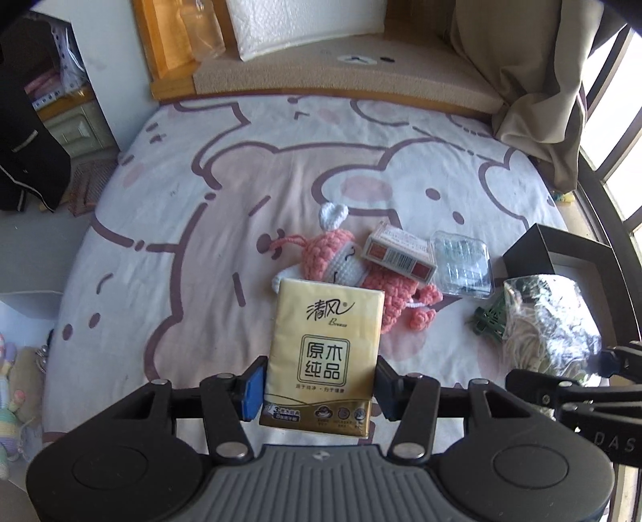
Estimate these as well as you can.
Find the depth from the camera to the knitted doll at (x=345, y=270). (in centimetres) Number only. 24.2
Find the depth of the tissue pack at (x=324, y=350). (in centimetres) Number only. 13.2
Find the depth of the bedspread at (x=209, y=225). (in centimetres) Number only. 30.1
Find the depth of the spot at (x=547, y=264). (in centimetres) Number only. 23.7
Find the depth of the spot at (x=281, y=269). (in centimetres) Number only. 28.3
